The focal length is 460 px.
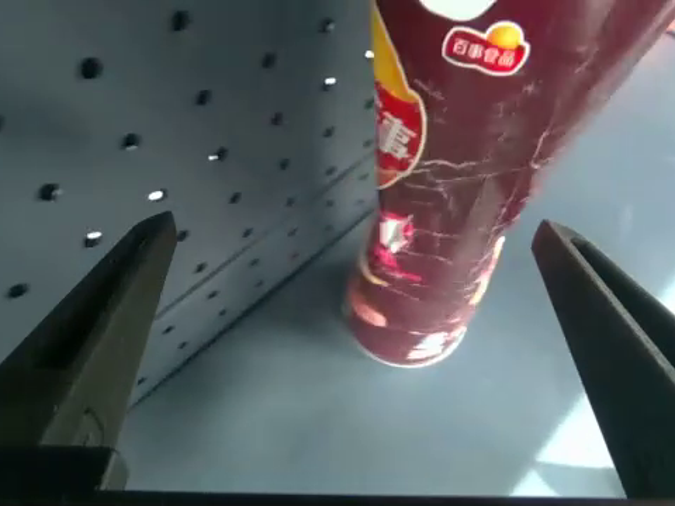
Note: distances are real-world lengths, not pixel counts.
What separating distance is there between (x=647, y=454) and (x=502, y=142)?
7.0 centimetres

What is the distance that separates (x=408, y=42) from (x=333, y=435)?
0.572 feet

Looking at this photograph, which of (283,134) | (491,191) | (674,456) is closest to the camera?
(674,456)

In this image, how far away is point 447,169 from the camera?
0.403 ft

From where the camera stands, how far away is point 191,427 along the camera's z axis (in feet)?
0.70

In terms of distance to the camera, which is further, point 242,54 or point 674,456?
point 242,54

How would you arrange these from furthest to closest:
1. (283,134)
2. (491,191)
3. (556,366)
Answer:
(556,366) > (283,134) > (491,191)

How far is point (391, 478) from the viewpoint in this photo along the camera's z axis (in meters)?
0.21

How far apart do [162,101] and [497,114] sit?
0.09 metres

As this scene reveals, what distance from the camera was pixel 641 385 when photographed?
0.275 feet

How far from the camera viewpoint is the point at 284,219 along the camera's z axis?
0.22m

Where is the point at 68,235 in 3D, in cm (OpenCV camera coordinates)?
(-8.0, -0.5, 13.4)

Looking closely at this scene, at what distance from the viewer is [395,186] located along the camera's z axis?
0.14 metres

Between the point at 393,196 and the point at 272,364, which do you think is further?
the point at 272,364

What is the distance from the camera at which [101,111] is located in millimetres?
118

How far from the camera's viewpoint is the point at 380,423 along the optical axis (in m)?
0.22

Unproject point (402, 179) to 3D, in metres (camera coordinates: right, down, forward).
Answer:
(0.019, -0.021, 0.133)

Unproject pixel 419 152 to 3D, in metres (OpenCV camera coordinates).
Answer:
(0.021, -0.026, 0.122)

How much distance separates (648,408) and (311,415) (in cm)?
16.1

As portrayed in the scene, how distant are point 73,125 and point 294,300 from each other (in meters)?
0.15

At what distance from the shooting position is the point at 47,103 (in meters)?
0.11

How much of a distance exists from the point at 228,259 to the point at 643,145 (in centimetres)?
29.8

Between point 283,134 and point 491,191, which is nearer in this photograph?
point 491,191
